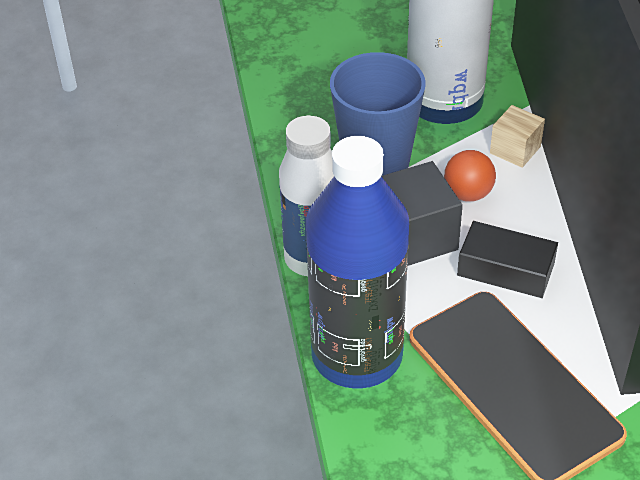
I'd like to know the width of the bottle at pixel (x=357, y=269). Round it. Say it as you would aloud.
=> six centimetres
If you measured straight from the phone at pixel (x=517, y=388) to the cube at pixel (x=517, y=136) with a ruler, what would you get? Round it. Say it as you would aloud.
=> twenty-three centimetres
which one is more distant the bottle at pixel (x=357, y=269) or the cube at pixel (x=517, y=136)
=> the cube
